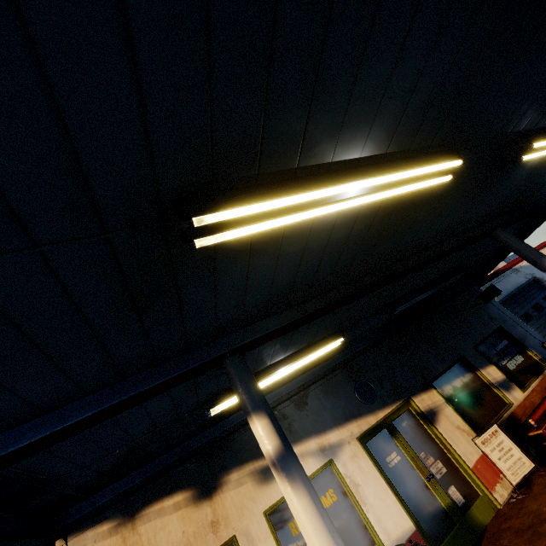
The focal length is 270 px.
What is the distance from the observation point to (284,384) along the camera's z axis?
6602 millimetres

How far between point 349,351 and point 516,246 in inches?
173

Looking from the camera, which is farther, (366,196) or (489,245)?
(489,245)

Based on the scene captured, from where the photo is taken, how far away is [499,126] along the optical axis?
3.20 m

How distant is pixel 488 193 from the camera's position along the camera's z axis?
4.64m

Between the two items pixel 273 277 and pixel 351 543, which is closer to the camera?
pixel 273 277

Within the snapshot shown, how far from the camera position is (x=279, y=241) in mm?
2531

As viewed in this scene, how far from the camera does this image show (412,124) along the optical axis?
2359 mm

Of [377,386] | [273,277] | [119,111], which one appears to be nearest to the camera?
[119,111]

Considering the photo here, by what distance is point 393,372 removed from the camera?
295 inches

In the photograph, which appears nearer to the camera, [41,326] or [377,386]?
[41,326]

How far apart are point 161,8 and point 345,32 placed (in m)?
0.99

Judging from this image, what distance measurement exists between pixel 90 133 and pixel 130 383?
2387 mm

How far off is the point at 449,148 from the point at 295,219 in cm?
215

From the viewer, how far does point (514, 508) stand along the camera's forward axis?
5.48m

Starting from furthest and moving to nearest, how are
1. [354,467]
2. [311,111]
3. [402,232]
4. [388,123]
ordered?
[354,467] > [402,232] > [388,123] > [311,111]

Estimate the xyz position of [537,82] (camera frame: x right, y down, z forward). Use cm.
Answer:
(287, -206, 296)

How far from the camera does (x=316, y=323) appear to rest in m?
4.72

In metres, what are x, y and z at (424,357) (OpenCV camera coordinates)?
(4.40, 2.47, 7.94)

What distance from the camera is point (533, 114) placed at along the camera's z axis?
345cm

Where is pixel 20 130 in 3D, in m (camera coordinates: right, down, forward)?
(-1.02, -0.58, 1.11)

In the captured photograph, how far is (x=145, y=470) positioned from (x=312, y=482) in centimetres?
333

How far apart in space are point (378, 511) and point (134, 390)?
18.6 ft
